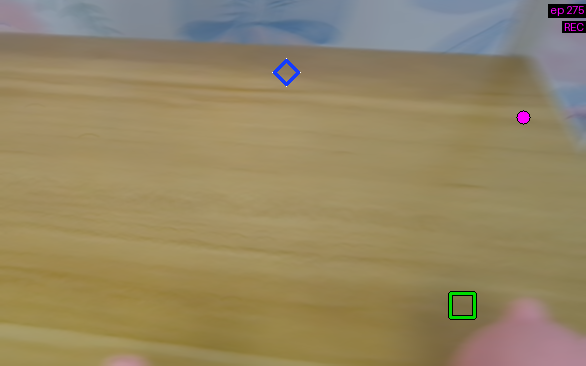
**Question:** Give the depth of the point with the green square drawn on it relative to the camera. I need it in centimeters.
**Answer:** Close to 14.7cm.

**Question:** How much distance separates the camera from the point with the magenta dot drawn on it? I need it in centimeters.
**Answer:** Maybe 20.8cm.

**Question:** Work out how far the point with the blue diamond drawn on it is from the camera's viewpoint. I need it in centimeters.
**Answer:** Depth: 20.8cm.

